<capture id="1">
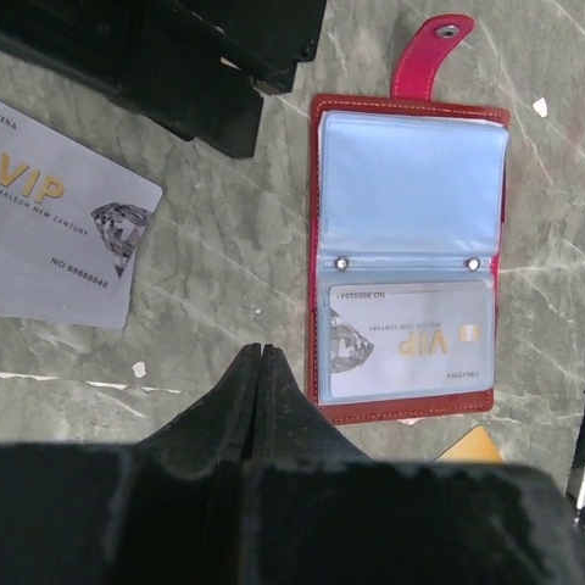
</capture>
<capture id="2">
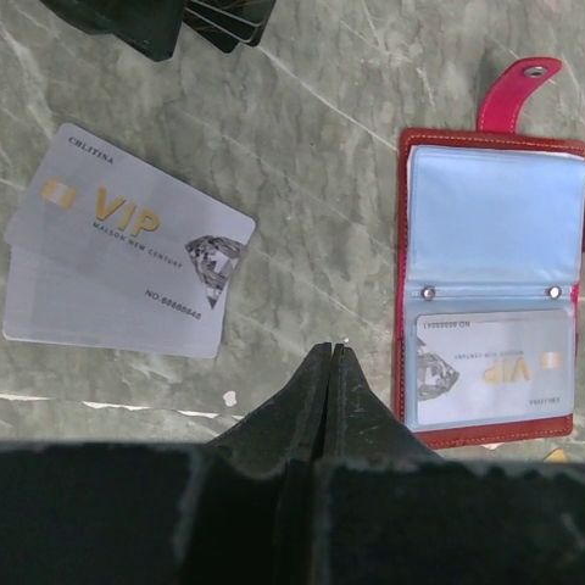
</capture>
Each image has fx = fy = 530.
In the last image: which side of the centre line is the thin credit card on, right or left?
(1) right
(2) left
1
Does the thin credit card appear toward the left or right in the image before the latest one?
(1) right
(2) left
1
